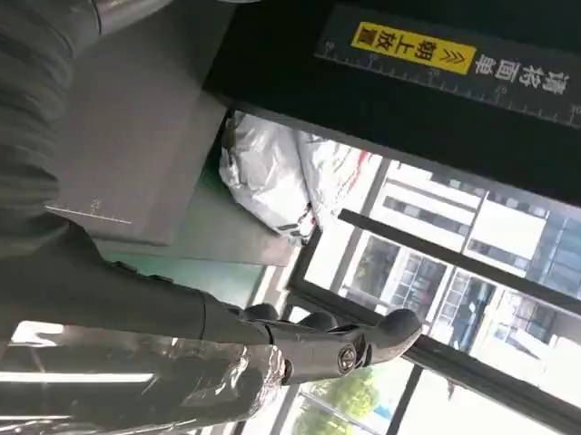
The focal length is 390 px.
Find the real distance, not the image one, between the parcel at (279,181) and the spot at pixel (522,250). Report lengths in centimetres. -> 235 centimeters
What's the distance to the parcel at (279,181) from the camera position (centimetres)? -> 48 centimeters
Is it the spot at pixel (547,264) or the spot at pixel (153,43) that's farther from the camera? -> the spot at pixel (547,264)
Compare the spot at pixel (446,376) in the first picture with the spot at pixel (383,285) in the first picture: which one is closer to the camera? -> the spot at pixel (446,376) in the first picture
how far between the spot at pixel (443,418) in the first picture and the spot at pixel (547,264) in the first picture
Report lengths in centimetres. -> 111 centimeters
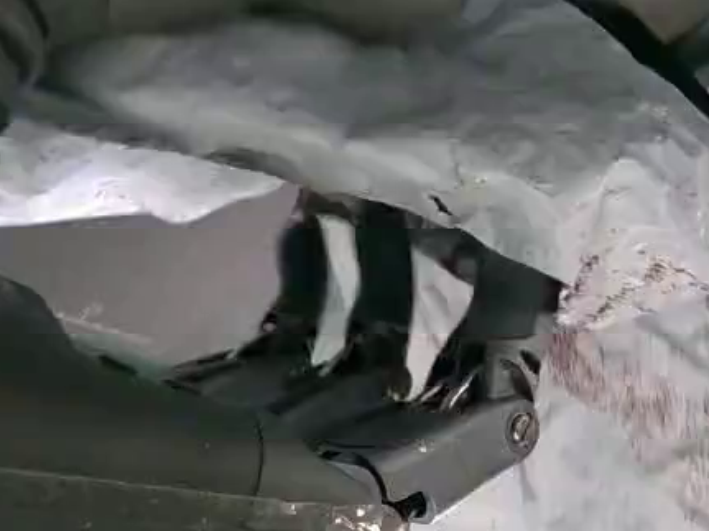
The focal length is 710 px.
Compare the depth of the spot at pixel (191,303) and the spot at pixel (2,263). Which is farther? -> the spot at pixel (191,303)
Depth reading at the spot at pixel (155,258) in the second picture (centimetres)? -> 32 centimeters
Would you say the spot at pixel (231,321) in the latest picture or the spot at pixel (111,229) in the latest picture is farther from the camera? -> the spot at pixel (231,321) in the latest picture
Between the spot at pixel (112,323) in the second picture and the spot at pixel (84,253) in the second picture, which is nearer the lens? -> the spot at pixel (84,253) in the second picture
